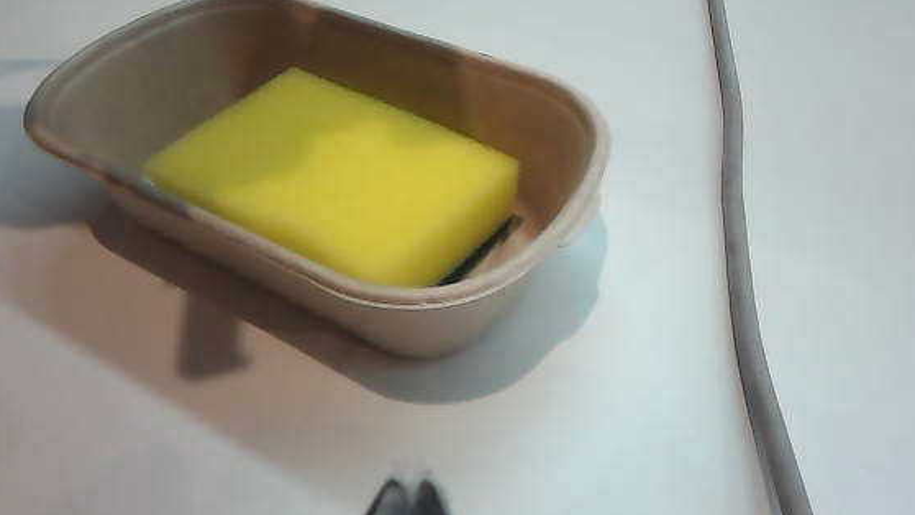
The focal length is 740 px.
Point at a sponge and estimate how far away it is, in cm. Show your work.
Position in the image: (351, 181)
Edges: (210, 120), (485, 240)
Apparent size = sqrt((485 - 210)^2 + (240 - 120)^2) = 300 px
True size: about 10.7 cm
Depth = focal length * true size / apparent size = 740 * 10.7 / 300 = 26.4 cm
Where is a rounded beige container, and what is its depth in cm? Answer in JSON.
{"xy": [176, 66], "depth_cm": 28.8}
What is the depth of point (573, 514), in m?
0.191
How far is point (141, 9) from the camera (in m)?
0.390
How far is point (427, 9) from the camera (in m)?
0.387
